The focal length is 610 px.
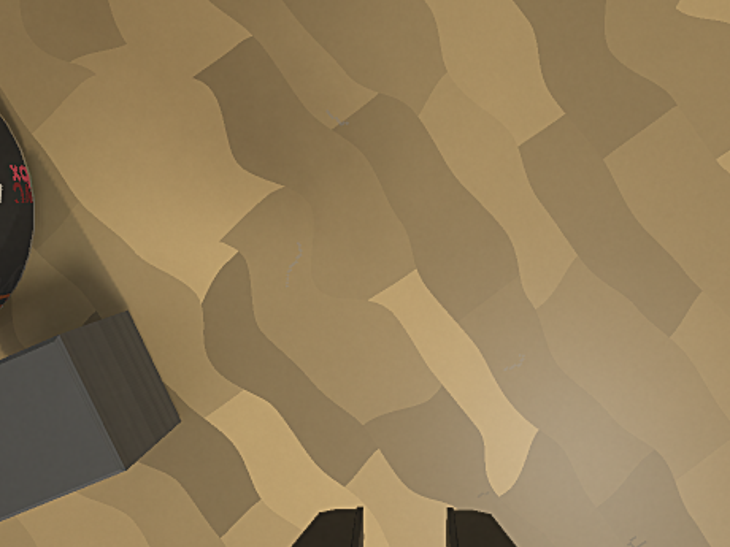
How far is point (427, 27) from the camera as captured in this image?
0.540ft

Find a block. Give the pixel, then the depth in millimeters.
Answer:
(56, 416), 148 millimeters

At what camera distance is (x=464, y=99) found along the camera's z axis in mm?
166

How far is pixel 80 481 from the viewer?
0.491ft

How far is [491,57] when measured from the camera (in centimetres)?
16.4

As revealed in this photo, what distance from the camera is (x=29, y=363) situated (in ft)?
0.483

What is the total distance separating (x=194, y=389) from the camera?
0.182m

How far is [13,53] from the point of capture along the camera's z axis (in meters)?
0.176
